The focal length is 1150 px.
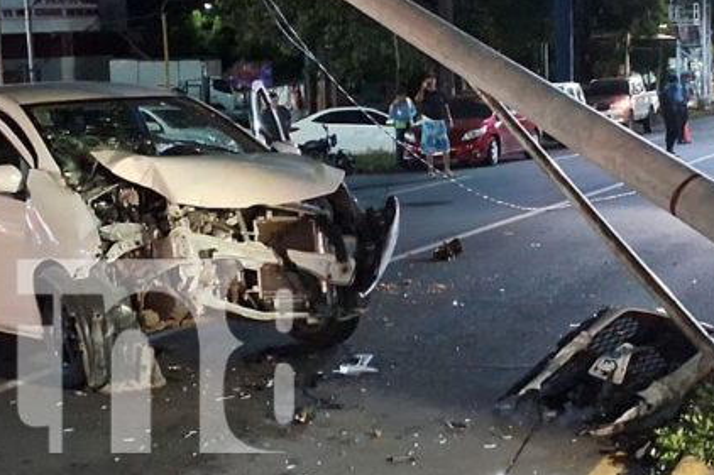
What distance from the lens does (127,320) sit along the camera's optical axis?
6.72m

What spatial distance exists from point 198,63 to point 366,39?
66.1 feet

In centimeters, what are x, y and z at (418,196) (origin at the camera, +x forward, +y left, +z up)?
(1708, -91, 60)

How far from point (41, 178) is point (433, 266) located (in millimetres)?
4752

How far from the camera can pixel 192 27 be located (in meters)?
56.4

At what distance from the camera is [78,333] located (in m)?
6.70

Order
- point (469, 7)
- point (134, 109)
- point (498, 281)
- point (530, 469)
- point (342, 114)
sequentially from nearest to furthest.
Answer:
point (530, 469)
point (134, 109)
point (498, 281)
point (342, 114)
point (469, 7)

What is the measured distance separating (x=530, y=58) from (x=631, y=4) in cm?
555

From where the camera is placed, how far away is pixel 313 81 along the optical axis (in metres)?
38.1

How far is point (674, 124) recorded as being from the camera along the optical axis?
23197mm

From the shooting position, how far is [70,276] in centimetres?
664

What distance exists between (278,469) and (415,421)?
0.95m

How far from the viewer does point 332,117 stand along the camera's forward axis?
25039 mm

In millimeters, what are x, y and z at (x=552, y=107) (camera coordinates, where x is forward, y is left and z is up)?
(5546, -929, 621)

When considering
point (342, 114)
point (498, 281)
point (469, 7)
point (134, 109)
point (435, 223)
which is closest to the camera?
point (134, 109)

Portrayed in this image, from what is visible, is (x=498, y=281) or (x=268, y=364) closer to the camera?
(x=268, y=364)

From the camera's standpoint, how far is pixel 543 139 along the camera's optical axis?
24.7 metres

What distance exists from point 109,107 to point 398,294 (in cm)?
299

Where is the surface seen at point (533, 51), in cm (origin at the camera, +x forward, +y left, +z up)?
(4263, -647, 683)

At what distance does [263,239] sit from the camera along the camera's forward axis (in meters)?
7.05

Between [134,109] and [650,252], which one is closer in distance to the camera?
[134,109]

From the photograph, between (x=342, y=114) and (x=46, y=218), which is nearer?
(x=46, y=218)

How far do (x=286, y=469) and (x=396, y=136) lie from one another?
16574 millimetres
